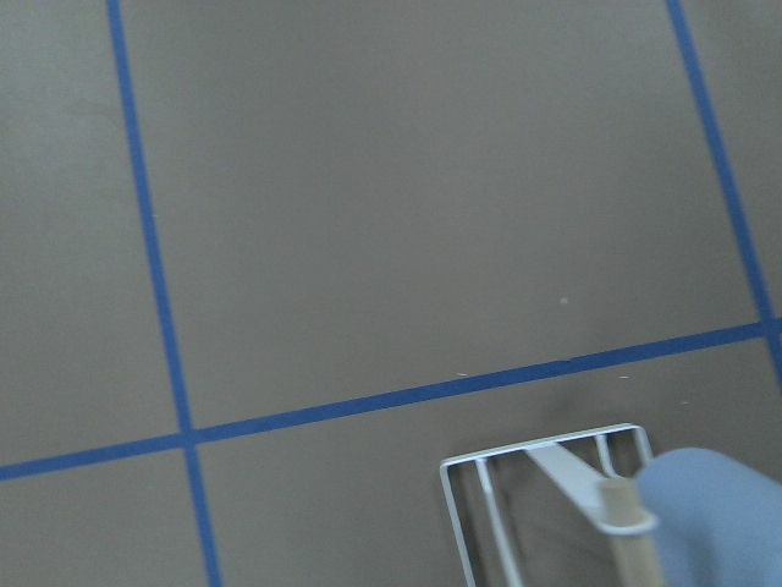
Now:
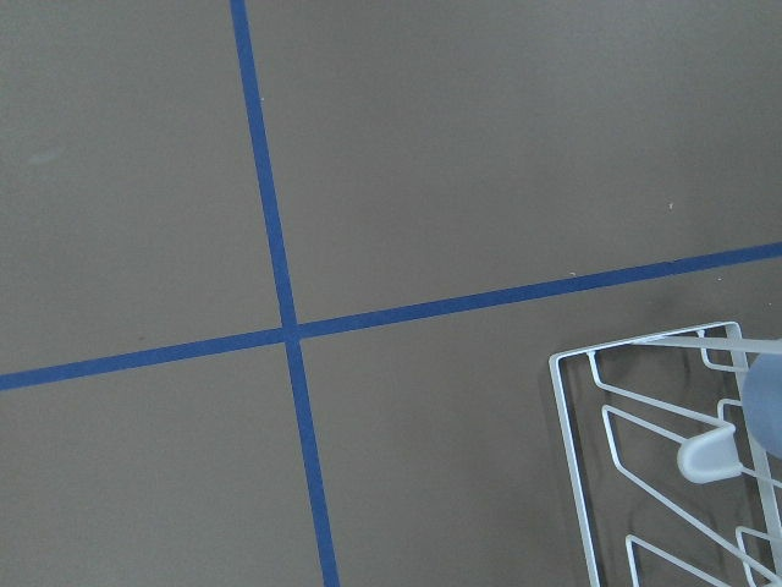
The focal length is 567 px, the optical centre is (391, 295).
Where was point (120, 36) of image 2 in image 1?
[39, 166]
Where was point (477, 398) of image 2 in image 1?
[367, 504]
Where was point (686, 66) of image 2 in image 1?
[581, 154]
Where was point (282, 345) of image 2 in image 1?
[179, 451]
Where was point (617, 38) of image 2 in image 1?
[506, 131]
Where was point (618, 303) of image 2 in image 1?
[513, 405]
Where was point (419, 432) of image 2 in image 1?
[309, 538]
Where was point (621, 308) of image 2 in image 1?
[516, 410]
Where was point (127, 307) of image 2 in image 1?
[41, 416]
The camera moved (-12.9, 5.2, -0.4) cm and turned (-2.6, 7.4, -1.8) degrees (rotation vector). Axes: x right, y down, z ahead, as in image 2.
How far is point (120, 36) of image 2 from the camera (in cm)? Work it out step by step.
In image 1: (39, 166)
Lens distortion: small
With the camera's turn undone = (39, 166) rotated by (2.6, -7.4, 1.8) degrees = (-72, 111)
Disparity in x = -72 - 120 = -192 px
Pixels from centre = -72 - 391 = -463 px
Depth = (focal length * move right - pixels from centre * move ahead) / disparity = (567 * (-12.9) - (-463) * (-0.4)) / (-192) = (-7314.3 - 185.2) / (-192) = -7499.5 / (-192) = 39.1 cm
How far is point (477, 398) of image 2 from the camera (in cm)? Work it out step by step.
In image 1: (367, 504)
Lens distortion: small
With the camera's turn undone = (367, 504) rotated by (2.6, -7.4, 1.8) degrees = (288, 476)
Disparity in x = 288 - 477 = -189 px
Pixels from centre = 288 - 391 = -103 px
Depth = (focal length * move right - pixels from centre * move ahead) / disparity = (567 * (-12.9) - (-103) * (-0.4)) / (-189) = (-7314.3 - 41.2) / (-189) = -7355.5 / (-189) = 38.9 cm
